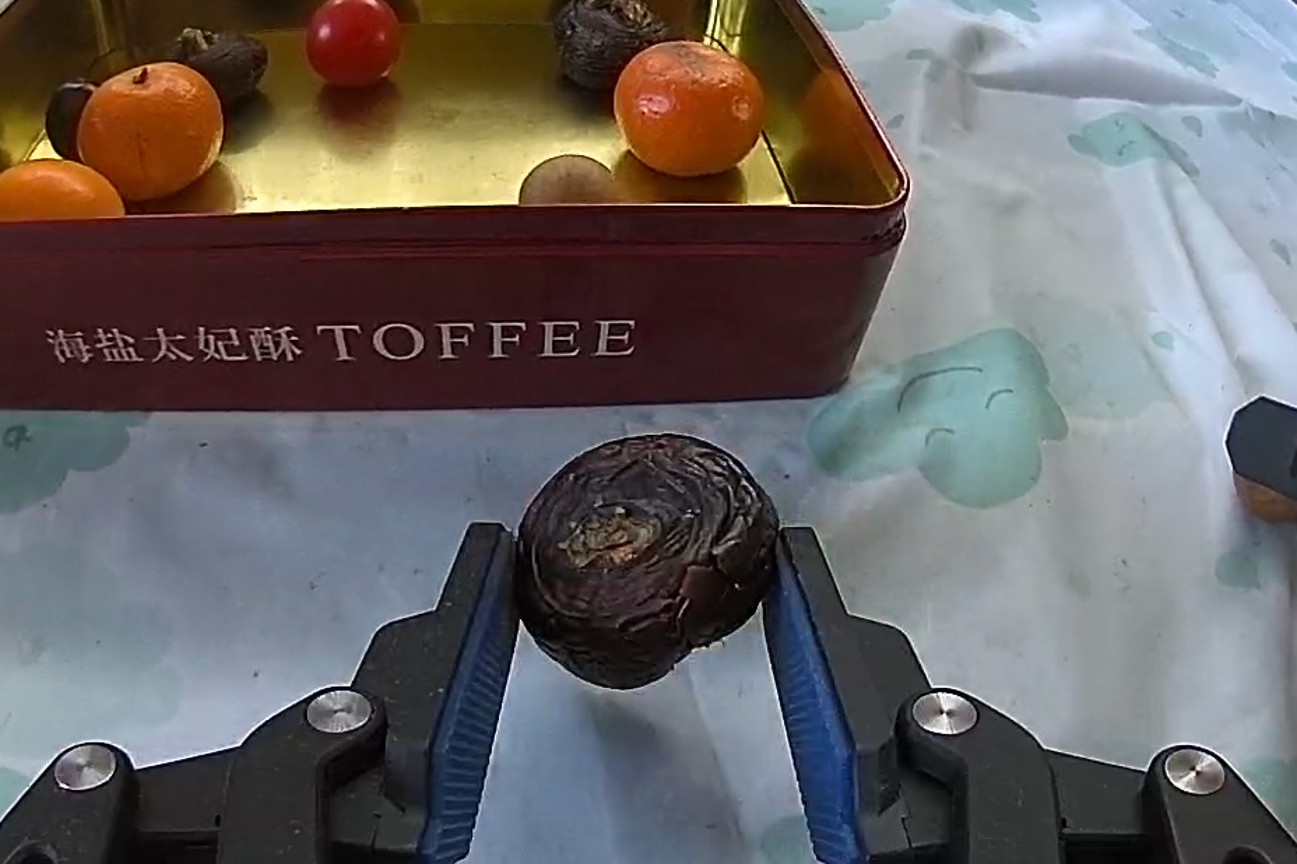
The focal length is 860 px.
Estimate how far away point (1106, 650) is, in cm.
14.4
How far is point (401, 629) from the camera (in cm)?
9.4
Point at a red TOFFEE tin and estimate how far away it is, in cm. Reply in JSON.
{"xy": [369, 330], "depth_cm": 15.5}
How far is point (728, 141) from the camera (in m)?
0.23
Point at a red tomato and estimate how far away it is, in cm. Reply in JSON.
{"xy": [351, 37], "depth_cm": 24.2}
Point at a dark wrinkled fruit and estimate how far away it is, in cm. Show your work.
Pixel: (645, 561)
Edges: (526, 627), (755, 480)
Size in pixels = √((755 - 526)² + (627 - 480)²) = 272 px
Actual size ≈ 3.7 cm
Depth = focal length · actual size / size in pixels = 860 · 3.7 / 272 = 11.7 cm
